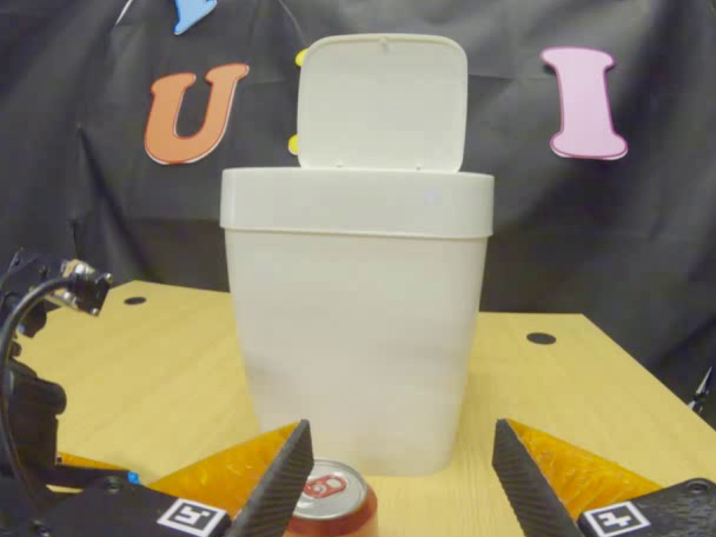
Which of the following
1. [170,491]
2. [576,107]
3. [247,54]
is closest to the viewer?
[170,491]

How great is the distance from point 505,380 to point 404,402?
0.267m

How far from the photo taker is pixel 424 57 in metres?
0.356

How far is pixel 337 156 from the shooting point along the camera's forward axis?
16.43 inches

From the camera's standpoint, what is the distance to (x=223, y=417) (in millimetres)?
390

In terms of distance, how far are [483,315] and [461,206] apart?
56.1cm

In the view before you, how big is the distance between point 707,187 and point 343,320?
2.800 ft

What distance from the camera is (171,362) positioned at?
51.1 cm

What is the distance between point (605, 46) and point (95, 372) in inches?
46.46

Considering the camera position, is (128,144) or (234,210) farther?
(128,144)

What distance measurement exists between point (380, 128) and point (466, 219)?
22.1cm

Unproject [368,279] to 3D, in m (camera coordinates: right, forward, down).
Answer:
(0.007, 0.251, 0.008)

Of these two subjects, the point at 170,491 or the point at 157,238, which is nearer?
the point at 170,491

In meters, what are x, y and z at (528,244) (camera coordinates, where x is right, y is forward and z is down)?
(0.337, 0.697, -0.055)

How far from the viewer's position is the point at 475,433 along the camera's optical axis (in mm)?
372

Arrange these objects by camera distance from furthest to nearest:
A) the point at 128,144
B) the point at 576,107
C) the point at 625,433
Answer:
the point at 128,144
the point at 576,107
the point at 625,433

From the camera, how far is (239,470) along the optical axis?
0.105 metres

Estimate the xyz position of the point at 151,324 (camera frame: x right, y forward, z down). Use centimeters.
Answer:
(-41.0, 65.4, 12.3)

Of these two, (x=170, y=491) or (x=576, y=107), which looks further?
(x=576, y=107)

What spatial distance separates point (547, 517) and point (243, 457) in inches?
3.97

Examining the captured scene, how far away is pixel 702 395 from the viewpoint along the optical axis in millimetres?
639

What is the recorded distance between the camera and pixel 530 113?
640mm

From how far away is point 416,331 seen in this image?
0.260 m
